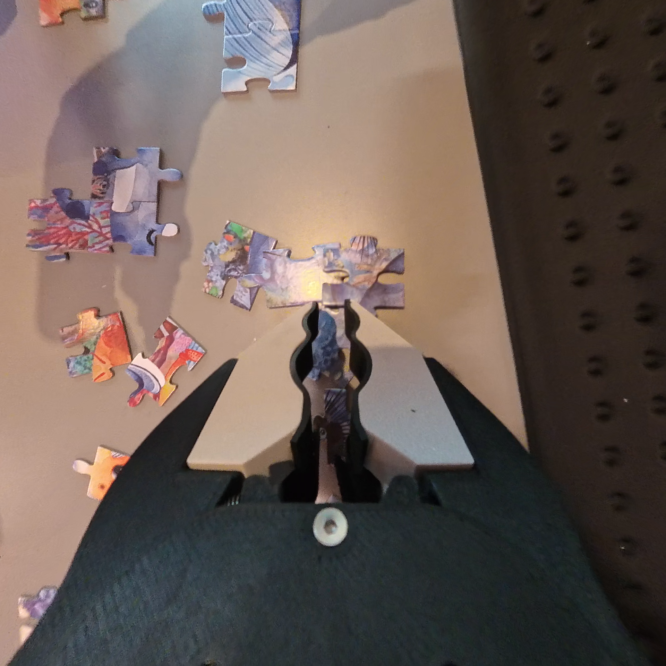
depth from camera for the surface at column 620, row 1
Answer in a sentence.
I'd estimate 12.9cm.
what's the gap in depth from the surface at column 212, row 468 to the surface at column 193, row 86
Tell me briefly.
Around 11.2cm, I think.
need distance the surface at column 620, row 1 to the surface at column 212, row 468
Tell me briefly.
Around 25.1cm.
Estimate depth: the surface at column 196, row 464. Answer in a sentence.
The surface at column 196, row 464 sits about 6.3cm away.
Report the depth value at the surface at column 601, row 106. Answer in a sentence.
The surface at column 601, row 106 sits about 13.0cm away.
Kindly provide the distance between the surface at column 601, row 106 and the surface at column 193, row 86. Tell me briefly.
Roughly 22.2cm in a straight line.
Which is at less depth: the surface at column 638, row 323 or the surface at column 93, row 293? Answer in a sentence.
The surface at column 638, row 323 is closest.
